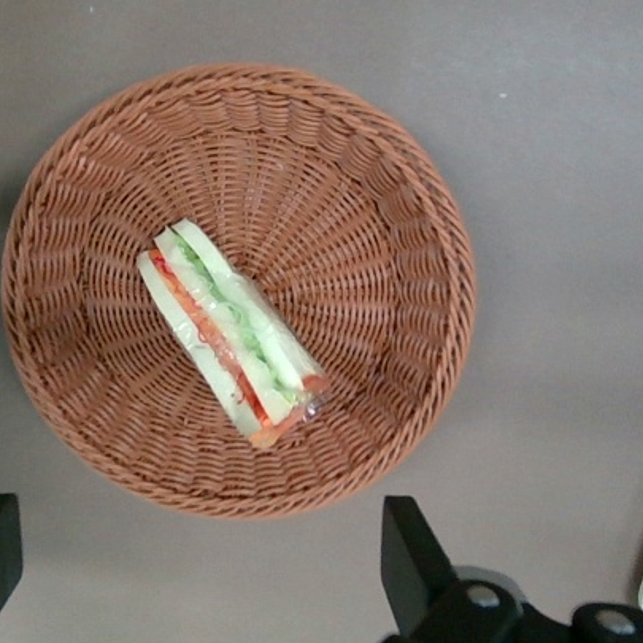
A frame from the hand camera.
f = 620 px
L/R offset to the basket seen at (377, 188) from the tips? (in mm) Answer in JSON. Use signs: + is left.

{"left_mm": -92}

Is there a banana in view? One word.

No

How far forward of the tool tip is the basket seen at (377, 188), along the tool axis? (in mm) Answer in JSON.

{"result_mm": 239}

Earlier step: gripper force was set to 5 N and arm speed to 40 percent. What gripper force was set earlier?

5 N

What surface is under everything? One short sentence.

Everything is on a plain grey surface.

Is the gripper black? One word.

Yes

